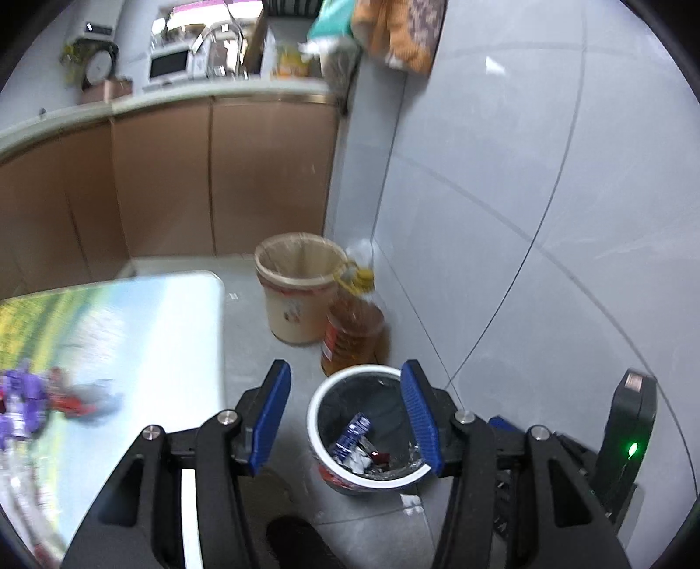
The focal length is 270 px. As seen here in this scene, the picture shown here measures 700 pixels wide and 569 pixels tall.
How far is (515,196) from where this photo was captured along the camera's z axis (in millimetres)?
308

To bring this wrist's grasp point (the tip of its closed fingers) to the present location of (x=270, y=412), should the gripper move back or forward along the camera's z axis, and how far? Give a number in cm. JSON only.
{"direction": "back", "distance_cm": 4.7}

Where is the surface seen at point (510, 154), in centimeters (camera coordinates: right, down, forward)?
(24.1, -20.6, 30.2)

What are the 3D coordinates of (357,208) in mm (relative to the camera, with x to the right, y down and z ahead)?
(35, -281, 845)

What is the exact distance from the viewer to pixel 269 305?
0.783m

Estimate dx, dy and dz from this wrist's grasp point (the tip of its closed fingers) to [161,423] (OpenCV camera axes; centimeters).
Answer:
(-16.6, 8.1, 4.9)

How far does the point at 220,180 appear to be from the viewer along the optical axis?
0.845 m

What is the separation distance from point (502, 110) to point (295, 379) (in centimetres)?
81.3

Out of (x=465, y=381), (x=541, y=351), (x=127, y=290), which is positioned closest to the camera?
(x=541, y=351)

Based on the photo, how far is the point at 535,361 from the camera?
278mm

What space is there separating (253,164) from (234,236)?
30.4 cm

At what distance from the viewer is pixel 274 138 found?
0.793 m

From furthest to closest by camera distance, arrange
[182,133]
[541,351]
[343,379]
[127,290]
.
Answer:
[182,133] → [343,379] → [127,290] → [541,351]

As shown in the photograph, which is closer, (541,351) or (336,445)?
(541,351)

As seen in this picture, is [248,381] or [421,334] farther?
[248,381]

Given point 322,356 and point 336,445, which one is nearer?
point 336,445

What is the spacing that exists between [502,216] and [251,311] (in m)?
0.860

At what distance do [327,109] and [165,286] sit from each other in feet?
2.571

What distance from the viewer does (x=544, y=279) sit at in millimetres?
270

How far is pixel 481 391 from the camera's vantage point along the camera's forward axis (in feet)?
1.242

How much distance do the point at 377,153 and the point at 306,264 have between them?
0.433m

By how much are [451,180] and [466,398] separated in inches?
15.91

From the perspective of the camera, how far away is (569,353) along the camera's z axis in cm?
22.6

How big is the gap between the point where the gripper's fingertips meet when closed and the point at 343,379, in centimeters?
38.0

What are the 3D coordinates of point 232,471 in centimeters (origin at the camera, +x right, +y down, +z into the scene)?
(-3.0, 4.7, 5.5)

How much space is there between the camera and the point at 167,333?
0.258 metres

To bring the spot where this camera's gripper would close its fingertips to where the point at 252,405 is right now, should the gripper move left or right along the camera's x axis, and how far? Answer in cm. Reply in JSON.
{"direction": "left", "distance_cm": 3.2}
